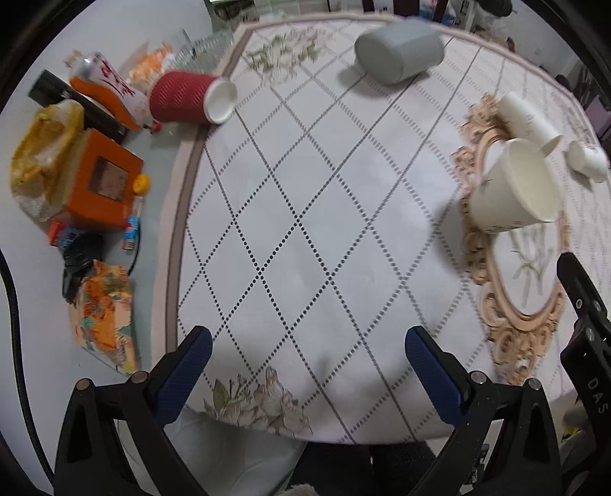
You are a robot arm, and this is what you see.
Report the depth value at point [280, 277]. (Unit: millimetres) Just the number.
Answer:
231
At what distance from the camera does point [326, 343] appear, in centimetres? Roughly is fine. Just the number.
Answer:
21
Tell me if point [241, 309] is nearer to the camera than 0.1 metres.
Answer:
nope
